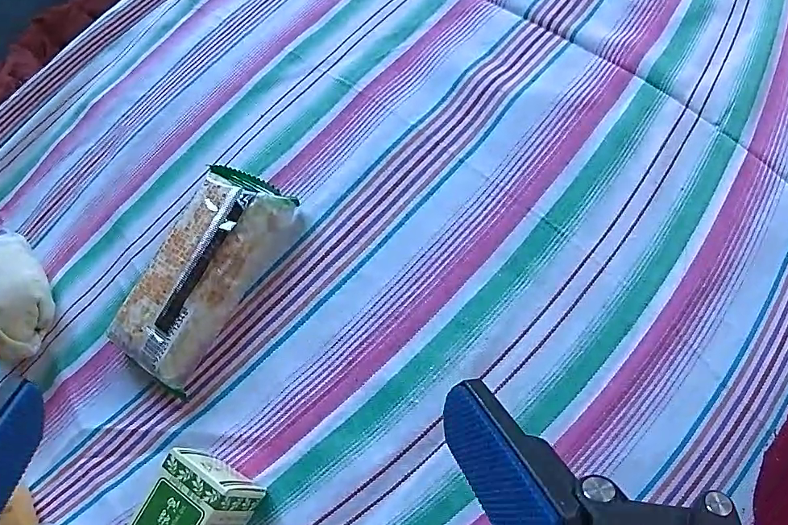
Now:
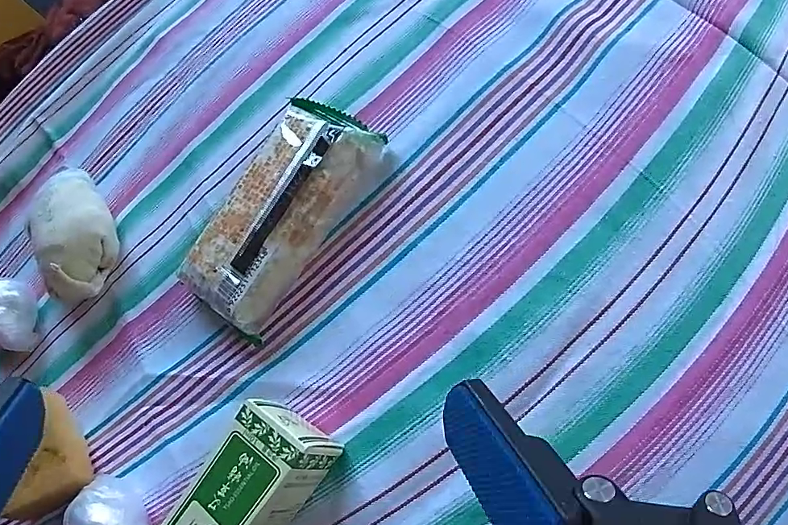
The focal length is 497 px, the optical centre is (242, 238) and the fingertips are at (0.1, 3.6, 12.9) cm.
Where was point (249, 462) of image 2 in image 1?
[176, 505]
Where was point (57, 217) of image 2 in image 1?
out of view
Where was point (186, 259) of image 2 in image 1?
[115, 320]
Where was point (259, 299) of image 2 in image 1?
[181, 356]
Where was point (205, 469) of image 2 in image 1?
[137, 513]
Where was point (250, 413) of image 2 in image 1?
[174, 461]
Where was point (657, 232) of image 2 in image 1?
[560, 272]
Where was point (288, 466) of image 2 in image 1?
[212, 508]
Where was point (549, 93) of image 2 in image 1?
[454, 148]
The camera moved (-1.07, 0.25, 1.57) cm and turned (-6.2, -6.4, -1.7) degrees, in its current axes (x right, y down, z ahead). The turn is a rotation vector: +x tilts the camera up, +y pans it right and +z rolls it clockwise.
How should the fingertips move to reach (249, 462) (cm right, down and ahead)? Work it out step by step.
Match in image 1: (176, 505)
Lens distortion: too large to triangulate
Depth by eye: about 15.9 cm
Right of the camera: about 0.2 cm
Down from the camera: about 7.7 cm
Offset = (right, down, depth) - fingertips = (0.2, 7.7, 15.9) - (0.1, 3.6, 12.9) = (0.1, 4.1, 3.0) cm
Would the fingertips close on that exact spot? no
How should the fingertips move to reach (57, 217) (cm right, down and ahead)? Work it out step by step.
Match in image 1: out of view, so can't triangulate
Depth by eye: about 26.4 cm
Right of the camera: about -10.3 cm
Down from the camera: about -1.1 cm
Offset = (right, down, depth) - fingertips = (-10.3, -1.1, 26.4) - (0.1, 3.6, 12.9) = (-10.4, -4.7, 13.5) cm
Would the fingertips close on that exact spot? no
